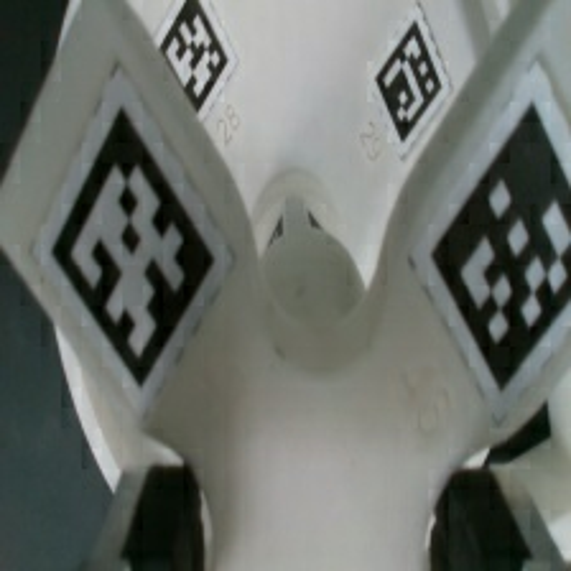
What's the camera's distance to pixel (317, 207)?
(A) 8.6 centimetres (B) 4.8 centimetres (C) 15.4 centimetres (D) 2.7 centimetres
C
What's the camera depth reading for pixel (59, 174)?
(A) 4.3 centimetres (B) 12.0 centimetres (C) 8.5 centimetres (D) 6.0 centimetres
D
From where the camera sits, does pixel (335, 136) lie nearer than pixel (144, 156)?
(A) No (B) Yes
A
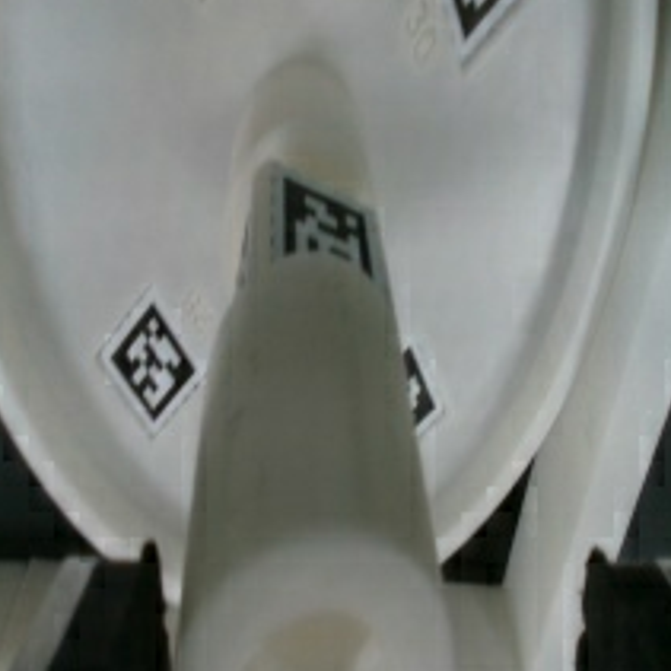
What's the camera's distance to pixel (281, 497)?
(A) 27.9 centimetres (B) 3.6 centimetres (C) 7.2 centimetres (D) 14.1 centimetres
C
What's the camera depth reading for pixel (125, 488)?
(A) 10.8 centimetres (B) 18.1 centimetres
B
From where the camera sits, does pixel (628, 186) lie nearer than pixel (542, 624)?
(A) Yes (B) No
A
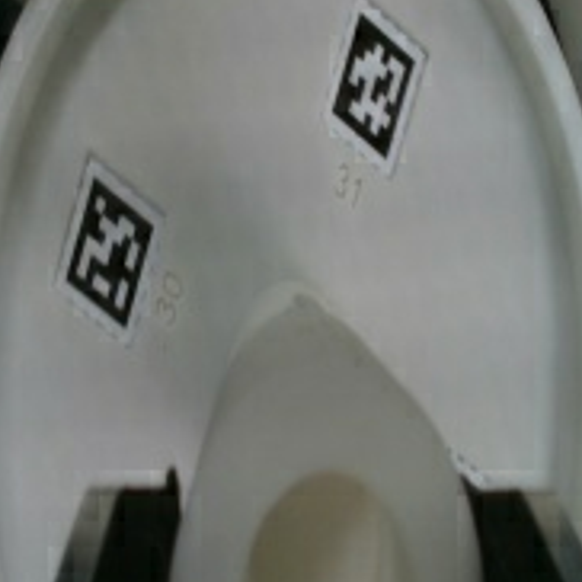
What's the camera's distance to pixel (142, 385)?
(A) 33.0 centimetres (B) 16.2 centimetres (C) 8.0 centimetres
B
What's the camera depth reading for pixel (33, 343)?
(A) 10.9 centimetres (B) 15.9 centimetres
B
